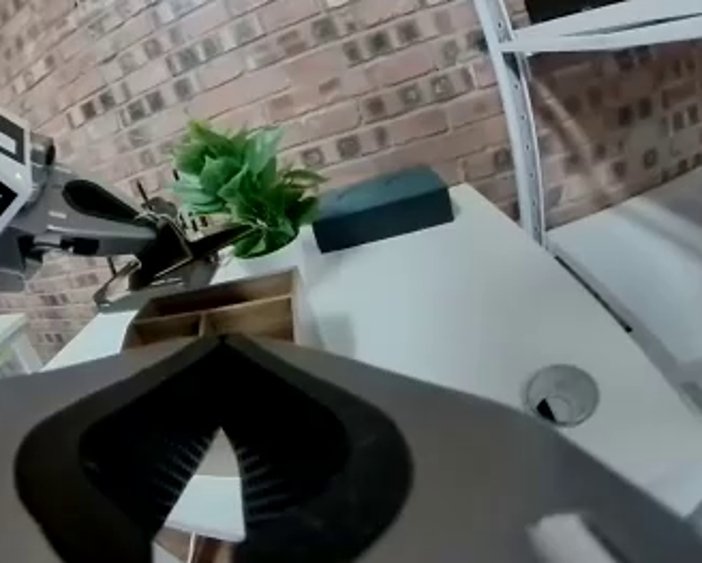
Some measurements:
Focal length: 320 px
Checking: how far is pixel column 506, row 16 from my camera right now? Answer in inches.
Roughly 18.1in.
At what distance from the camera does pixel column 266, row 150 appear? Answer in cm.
Roughly 34.6cm.
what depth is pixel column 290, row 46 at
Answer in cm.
Roughly 51.4cm.
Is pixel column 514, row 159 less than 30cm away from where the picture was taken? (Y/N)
N.
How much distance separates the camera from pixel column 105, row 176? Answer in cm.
Roughly 63.3cm.
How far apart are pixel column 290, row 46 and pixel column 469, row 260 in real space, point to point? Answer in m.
Roughly 0.497m.
